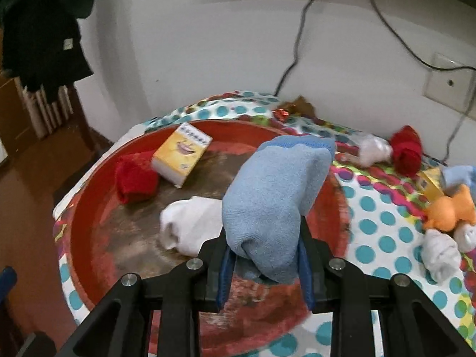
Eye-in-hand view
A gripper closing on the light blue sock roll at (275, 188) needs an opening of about 41 millimeters.
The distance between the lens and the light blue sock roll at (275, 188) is 102 millimeters.
